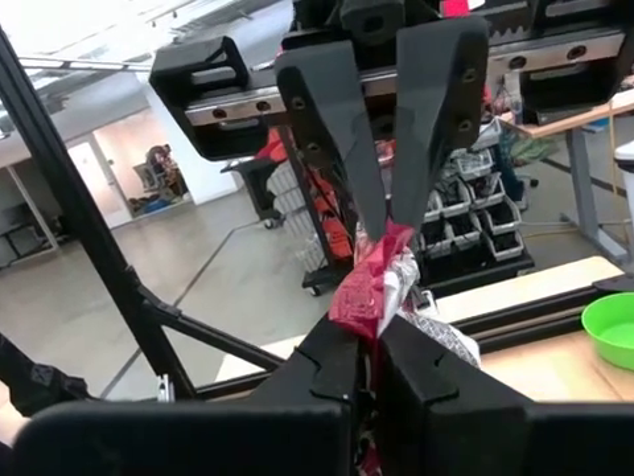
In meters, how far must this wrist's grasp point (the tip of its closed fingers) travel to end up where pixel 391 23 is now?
0.116

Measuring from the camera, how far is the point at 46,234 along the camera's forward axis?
513.5cm

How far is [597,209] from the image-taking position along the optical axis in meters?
2.534

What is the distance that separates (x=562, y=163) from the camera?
3.617 m

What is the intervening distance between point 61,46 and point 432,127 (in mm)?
5128

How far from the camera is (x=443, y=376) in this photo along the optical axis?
6.5cm

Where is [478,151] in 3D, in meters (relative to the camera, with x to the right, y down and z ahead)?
(0.792, -0.424, 2.097)

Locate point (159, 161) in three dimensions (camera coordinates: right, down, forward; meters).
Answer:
(-1.962, -0.944, 5.284)

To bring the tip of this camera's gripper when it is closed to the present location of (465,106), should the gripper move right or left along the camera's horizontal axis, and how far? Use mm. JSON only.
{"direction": "right", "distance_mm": 46}

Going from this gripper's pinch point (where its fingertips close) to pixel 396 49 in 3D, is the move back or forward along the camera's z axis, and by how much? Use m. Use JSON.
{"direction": "forward", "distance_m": 0.038}

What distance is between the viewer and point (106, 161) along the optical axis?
5.108 meters

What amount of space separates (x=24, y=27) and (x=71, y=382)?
427.9cm

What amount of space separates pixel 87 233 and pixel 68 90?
5187mm

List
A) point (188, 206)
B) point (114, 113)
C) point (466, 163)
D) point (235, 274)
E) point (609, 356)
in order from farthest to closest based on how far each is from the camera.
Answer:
point (188, 206), point (114, 113), point (235, 274), point (466, 163), point (609, 356)

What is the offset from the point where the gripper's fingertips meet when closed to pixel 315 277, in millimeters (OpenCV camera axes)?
(-24, 241, 2751)

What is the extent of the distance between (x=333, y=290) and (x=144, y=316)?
223.9 centimetres

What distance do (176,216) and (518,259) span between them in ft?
14.447

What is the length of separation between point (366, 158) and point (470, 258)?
2.292m

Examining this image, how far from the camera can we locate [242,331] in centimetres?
270.2

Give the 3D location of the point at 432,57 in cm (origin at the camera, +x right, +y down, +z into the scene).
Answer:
(3.9, -6.0, 14.3)

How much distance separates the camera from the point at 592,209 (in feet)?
7.748

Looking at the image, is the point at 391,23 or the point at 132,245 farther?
the point at 132,245

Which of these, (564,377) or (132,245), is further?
(132,245)

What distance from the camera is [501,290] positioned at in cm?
76.2

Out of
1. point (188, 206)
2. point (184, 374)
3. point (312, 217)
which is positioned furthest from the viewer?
point (188, 206)

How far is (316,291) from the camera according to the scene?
2.834m

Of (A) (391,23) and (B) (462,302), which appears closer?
(A) (391,23)
